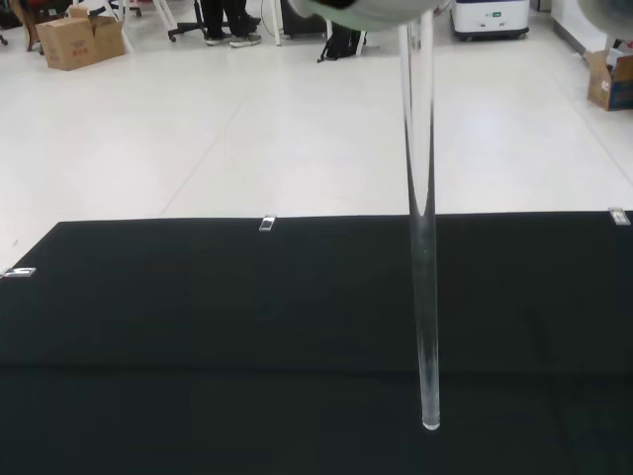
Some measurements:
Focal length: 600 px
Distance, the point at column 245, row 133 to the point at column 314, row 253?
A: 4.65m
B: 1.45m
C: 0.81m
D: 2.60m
D
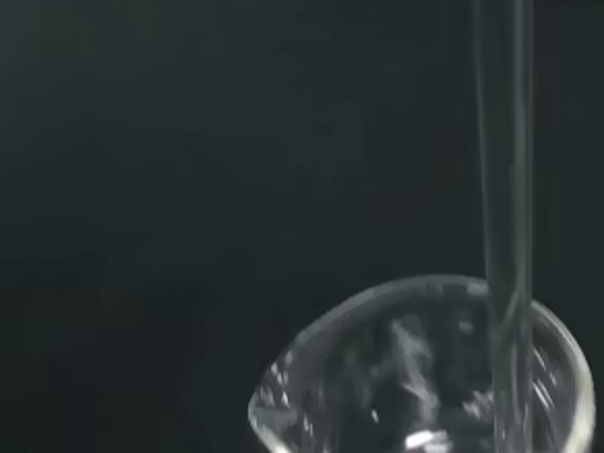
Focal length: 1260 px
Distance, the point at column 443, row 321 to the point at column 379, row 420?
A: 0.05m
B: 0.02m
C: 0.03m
C
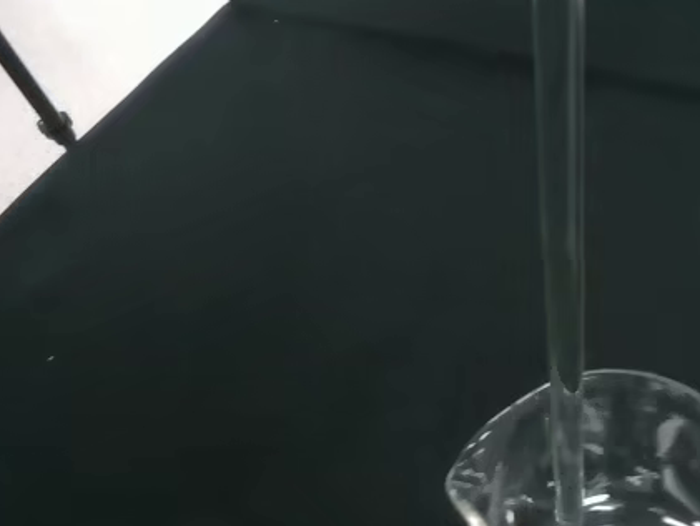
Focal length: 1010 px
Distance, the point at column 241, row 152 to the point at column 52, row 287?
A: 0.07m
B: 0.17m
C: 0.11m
C
